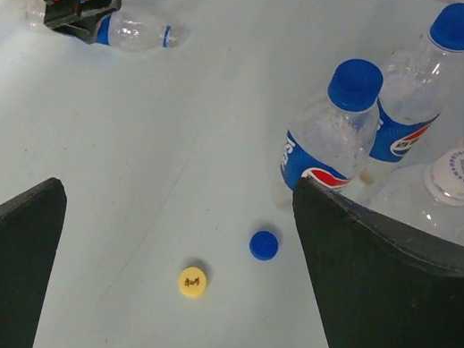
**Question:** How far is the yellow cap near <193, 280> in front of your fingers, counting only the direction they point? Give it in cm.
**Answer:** about 5.7 centimetres

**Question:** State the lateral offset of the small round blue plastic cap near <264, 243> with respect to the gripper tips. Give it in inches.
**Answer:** 3.6 inches right

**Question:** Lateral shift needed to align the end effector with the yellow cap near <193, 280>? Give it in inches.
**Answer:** 0.6 inches right

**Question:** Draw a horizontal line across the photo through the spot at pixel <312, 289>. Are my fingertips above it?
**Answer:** yes

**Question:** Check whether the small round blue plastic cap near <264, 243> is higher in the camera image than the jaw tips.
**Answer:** no

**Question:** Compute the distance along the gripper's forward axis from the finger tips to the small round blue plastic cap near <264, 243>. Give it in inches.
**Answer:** about 3.6 inches

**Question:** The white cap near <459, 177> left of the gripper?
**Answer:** no

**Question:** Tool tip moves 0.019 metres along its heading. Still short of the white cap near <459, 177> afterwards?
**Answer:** yes

